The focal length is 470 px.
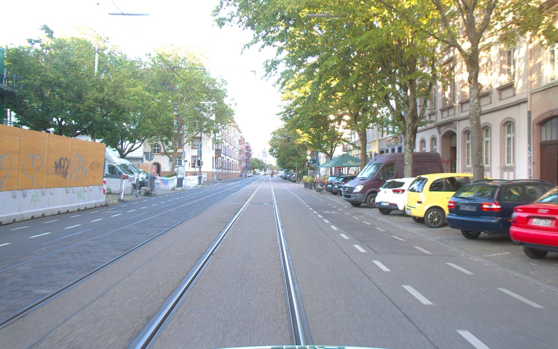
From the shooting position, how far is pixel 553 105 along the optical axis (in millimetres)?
17950

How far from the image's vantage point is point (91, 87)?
30737mm

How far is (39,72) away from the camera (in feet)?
90.4

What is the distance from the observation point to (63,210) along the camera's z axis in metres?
18.9

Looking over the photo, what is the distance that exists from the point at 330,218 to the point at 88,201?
1169 centimetres

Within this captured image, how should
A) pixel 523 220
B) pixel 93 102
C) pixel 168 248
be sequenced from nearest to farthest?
pixel 523 220 < pixel 168 248 < pixel 93 102

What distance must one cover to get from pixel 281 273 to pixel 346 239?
15.0ft

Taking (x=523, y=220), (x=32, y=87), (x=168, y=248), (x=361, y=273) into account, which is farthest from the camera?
(x=32, y=87)

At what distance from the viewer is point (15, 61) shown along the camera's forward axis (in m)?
27.2

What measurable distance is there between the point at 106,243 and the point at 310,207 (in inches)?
516

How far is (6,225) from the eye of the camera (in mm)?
14788

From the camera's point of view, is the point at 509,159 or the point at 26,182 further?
the point at 509,159

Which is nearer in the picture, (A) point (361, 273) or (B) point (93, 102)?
(A) point (361, 273)

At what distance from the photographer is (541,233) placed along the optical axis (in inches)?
324

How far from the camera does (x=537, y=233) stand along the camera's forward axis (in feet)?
27.2

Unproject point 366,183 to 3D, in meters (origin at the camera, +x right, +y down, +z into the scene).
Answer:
(3.98, 0.57, 22.65)

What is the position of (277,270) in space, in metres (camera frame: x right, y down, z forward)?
(-0.10, 1.49, 7.44)

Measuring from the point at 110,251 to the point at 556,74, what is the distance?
17134 millimetres

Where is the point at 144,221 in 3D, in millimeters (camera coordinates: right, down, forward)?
(-4501, 1551, 15242)

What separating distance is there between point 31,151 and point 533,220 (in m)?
15.7

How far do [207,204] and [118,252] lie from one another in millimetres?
14227

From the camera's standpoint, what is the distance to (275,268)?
7630 millimetres

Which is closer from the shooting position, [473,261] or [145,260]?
[145,260]
